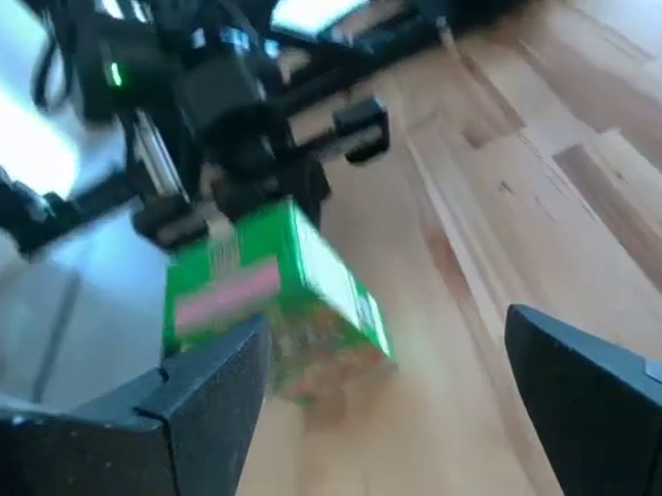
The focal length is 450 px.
> Along the gripper's forward direction, how far do the fingertips have left to the green cereal box seen at [266, 268]?
Something like 75 millimeters.
> My fingers vs the green cereal box seen at [266, 268]: how far apart, left to right?
Roughly 44 millimeters to the left.
